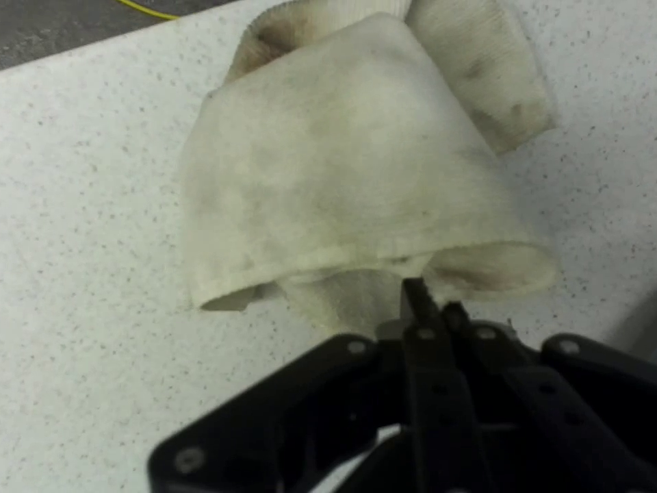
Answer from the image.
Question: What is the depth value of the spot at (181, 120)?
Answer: From the viewpoint of this photo, the spot at (181, 120) is 23.2 cm away.

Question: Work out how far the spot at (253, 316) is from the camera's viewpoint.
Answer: The distance between the lens and the spot at (253, 316) is 26.4 cm.

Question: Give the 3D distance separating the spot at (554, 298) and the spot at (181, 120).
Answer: Straight-line distance, the spot at (554, 298) to the spot at (181, 120): 21.6 cm.

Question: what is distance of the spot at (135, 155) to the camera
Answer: In this image, the depth of the spot at (135, 155) is roughly 23.6 cm.

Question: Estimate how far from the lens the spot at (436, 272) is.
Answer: The camera is separated from the spot at (436, 272) by 19.4 cm.

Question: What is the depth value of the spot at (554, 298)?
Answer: The spot at (554, 298) appears at a camera distance of 27.6 cm.

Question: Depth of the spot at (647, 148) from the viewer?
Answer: The spot at (647, 148) appears at a camera distance of 25.4 cm.

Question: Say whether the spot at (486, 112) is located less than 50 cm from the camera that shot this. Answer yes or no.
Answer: Yes

